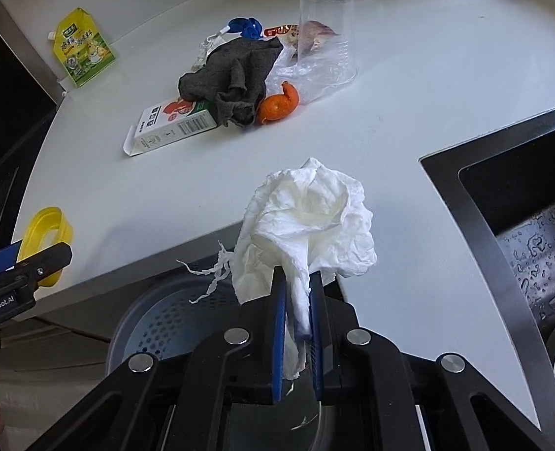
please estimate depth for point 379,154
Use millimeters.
232 mm
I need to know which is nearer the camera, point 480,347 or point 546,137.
point 480,347
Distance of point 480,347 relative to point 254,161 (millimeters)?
233 mm
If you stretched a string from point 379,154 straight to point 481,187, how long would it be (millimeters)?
104 mm
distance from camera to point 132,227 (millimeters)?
278 mm
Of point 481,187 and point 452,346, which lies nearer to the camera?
point 452,346
